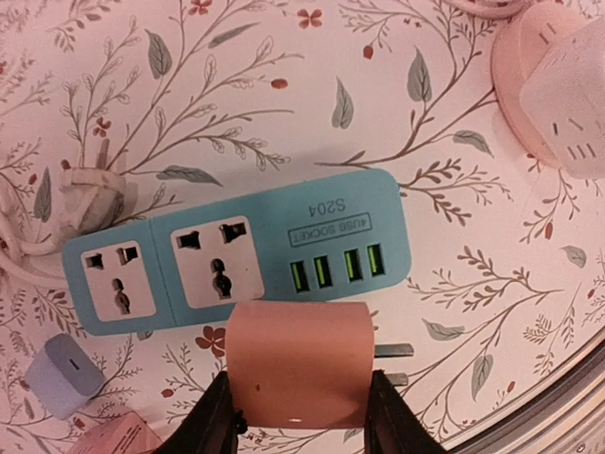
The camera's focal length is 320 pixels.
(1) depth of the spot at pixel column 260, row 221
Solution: Estimated at 12.5cm.
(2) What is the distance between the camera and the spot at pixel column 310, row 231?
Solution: Somewhere near 12.5cm.
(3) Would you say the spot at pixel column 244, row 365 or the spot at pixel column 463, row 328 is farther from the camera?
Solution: The more distant is the spot at pixel column 463, row 328.
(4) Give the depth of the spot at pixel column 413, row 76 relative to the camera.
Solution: Looks like 15.0cm.
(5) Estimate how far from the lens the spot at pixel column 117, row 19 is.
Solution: The spot at pixel column 117, row 19 sits about 14.7cm away.
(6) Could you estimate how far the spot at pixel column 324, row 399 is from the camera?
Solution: About 8.5cm from the camera.
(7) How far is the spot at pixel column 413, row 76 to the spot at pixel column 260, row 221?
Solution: roughly 11.0cm
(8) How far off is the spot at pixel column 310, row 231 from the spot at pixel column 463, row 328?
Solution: Around 11.0cm.
